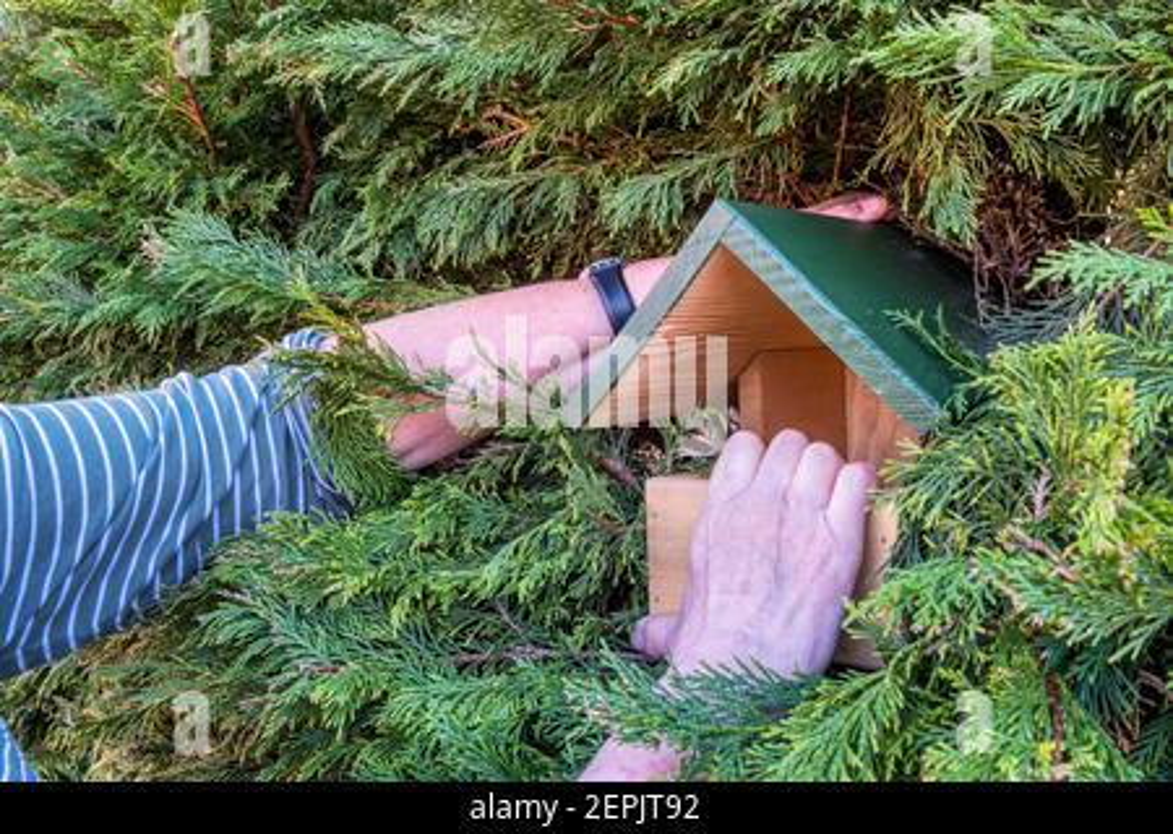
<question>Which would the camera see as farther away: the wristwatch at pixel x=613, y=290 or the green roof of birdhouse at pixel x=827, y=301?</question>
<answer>The wristwatch.</answer>
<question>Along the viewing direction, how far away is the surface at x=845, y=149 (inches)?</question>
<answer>41.5 inches.</answer>
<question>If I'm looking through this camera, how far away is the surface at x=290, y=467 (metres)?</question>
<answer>1.190 metres.</answer>
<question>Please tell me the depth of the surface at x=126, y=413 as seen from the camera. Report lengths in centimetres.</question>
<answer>114.3 centimetres.</answer>
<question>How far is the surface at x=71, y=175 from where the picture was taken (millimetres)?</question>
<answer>1406 millimetres.</answer>
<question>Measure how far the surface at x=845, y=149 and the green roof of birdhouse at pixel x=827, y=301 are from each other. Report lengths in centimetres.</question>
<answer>23.8 centimetres.</answer>
